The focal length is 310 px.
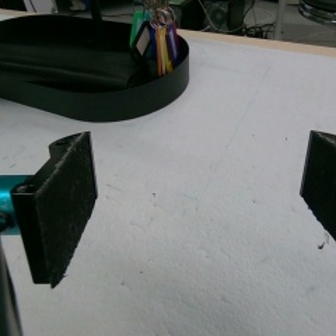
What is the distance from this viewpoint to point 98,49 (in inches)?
15.29

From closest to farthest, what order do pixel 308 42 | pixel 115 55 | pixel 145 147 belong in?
1. pixel 145 147
2. pixel 115 55
3. pixel 308 42

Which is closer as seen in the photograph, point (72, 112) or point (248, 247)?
point (248, 247)

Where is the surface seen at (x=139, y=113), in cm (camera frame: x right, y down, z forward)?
(-2.5, -4.8, 27.2)

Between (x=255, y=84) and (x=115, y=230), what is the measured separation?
205 mm

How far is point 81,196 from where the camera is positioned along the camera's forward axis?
98 mm

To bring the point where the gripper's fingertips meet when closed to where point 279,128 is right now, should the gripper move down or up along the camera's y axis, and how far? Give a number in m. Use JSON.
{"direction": "up", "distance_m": 0.039}

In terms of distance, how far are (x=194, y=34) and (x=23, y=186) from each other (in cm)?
43.6

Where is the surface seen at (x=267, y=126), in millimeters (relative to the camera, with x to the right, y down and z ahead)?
(84, -34, 252)

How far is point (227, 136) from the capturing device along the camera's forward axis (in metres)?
0.247

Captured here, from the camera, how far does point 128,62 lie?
0.354m

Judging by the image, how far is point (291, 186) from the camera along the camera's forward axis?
202 millimetres

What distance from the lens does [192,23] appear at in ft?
5.204

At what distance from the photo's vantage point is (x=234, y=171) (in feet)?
0.713

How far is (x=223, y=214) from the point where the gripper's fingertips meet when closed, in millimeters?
85

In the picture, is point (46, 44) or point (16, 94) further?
point (46, 44)

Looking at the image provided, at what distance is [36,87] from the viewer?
0.895 ft

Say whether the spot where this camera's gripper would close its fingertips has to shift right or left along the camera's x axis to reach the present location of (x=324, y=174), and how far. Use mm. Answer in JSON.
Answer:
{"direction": "right", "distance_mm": 40}

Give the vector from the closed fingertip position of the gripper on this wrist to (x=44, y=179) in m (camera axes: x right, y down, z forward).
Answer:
(-0.043, -0.003, -0.033)

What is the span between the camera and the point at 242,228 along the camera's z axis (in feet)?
0.596

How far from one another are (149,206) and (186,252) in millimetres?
42

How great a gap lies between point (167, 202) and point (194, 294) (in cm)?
6.4

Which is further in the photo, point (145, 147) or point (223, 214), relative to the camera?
point (145, 147)

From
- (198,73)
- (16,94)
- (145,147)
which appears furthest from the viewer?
(198,73)

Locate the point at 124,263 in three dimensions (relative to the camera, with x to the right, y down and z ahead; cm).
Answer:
(-2.5, 5.4, 17.1)

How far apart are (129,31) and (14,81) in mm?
153
